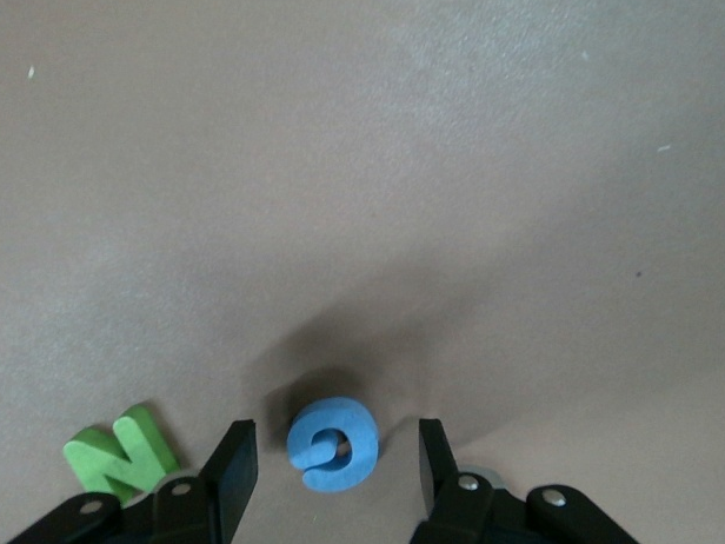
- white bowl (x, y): Not in view
